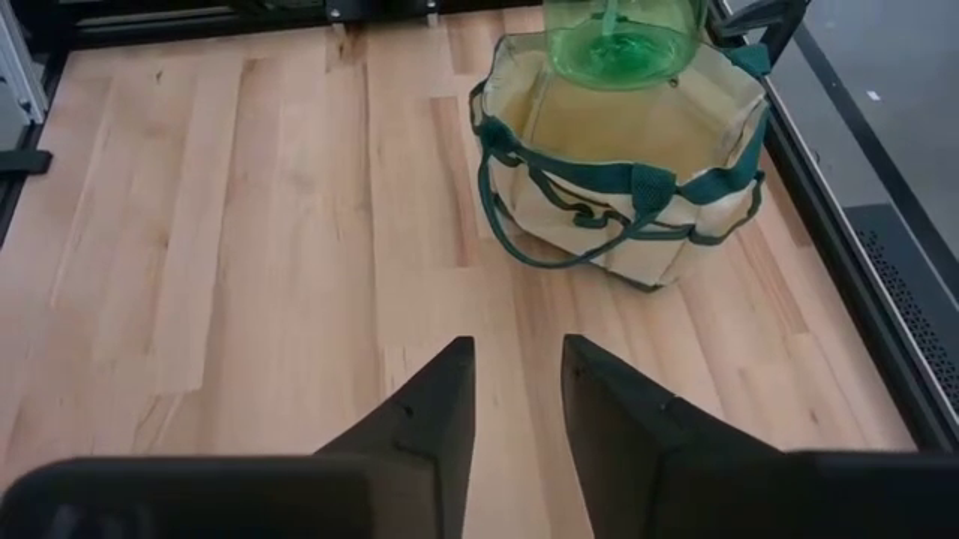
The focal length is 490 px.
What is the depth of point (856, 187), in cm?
149.0
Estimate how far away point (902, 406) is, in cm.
36.2
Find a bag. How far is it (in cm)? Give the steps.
Pixel: (621, 174)
Edge pixels: (482, 154), (758, 170)
Size in the image = √((758 − 482)² + (170 − 154)²) = 276 px
Actual size ≈ 16.8 cm
Distance from the camera = focal length × actual size / size in the image = 490 × 16.8 / 276 = 29.8 cm
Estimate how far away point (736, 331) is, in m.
0.393
